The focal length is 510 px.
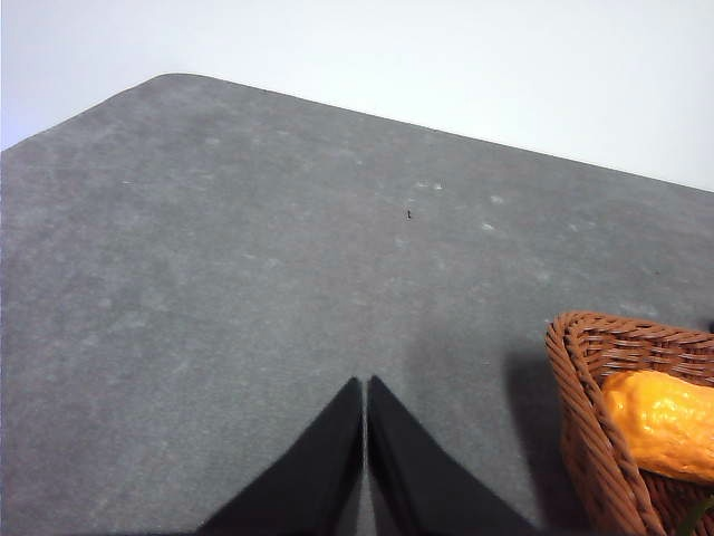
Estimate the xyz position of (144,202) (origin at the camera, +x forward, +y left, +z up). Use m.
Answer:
(0.408, 0.182, 0.052)

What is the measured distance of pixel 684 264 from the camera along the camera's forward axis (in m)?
0.519

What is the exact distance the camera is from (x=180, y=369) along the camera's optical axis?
0.905ft

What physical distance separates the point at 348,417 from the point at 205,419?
0.572ft

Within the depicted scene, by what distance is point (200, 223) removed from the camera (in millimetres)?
399

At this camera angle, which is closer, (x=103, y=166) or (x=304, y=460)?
(x=304, y=460)

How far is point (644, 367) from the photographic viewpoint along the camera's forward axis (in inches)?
11.20

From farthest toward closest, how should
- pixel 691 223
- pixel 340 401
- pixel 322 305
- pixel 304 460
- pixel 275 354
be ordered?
pixel 691 223 > pixel 322 305 > pixel 275 354 > pixel 340 401 > pixel 304 460

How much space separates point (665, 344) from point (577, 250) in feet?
0.742

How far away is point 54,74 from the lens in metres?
0.746

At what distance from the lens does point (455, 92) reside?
70.9cm

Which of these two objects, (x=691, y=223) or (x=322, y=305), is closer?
(x=322, y=305)

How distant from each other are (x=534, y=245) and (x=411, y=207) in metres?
0.125

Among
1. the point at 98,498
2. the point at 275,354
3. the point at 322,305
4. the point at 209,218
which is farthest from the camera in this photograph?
the point at 209,218

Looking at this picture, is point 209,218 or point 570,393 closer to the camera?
point 570,393

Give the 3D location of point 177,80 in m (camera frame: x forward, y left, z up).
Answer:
(0.689, 0.261, 0.252)

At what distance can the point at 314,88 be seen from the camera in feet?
2.373

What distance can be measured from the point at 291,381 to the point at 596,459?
15.8 cm

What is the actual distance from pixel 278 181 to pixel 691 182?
62.1 cm

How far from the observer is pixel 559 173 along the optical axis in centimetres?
68.3

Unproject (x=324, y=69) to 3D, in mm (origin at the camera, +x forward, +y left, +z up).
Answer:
(707, 66, 275)

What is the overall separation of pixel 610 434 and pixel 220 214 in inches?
12.80

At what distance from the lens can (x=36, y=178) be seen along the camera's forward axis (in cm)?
40.5
